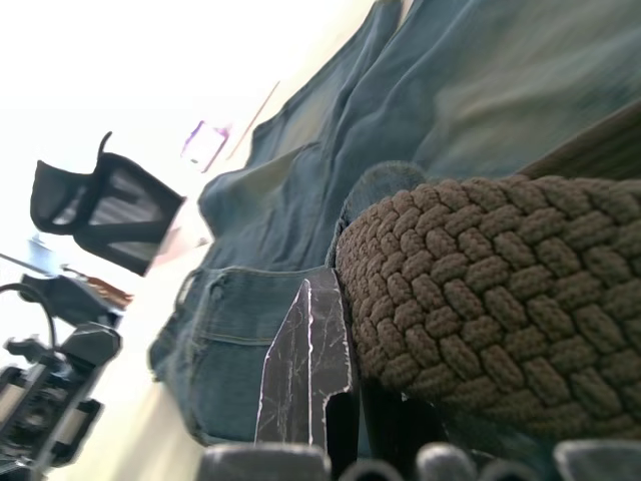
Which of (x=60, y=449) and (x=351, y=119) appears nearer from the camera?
(x=60, y=449)

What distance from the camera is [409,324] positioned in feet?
0.201

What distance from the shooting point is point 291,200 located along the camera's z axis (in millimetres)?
328

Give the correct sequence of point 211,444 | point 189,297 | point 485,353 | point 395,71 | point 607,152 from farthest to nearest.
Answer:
point 189,297, point 395,71, point 211,444, point 607,152, point 485,353

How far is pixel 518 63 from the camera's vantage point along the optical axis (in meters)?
0.177

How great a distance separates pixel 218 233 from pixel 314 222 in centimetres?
23.4

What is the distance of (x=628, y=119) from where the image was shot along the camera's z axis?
3.95 inches

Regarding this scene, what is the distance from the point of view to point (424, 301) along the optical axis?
61mm

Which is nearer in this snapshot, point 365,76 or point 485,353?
point 485,353

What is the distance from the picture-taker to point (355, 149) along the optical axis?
26.8cm

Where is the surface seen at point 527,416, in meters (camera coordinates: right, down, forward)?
(0.029, 0.024, 0.055)

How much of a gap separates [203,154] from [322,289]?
80.9cm

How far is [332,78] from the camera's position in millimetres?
436

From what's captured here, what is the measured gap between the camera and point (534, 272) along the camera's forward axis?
0.186ft

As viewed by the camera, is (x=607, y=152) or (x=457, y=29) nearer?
(x=607, y=152)

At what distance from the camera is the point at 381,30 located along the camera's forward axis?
0.355 metres

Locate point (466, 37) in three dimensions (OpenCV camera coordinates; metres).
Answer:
(0.083, -0.116, 0.219)

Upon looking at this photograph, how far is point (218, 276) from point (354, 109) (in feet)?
0.522

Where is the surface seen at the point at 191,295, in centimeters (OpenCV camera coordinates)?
(-12.0, 4.9, 37.3)

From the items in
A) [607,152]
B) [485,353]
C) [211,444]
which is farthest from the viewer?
[211,444]

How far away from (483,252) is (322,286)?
0.102ft

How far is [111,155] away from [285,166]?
0.868m

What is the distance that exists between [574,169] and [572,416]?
8.0 centimetres
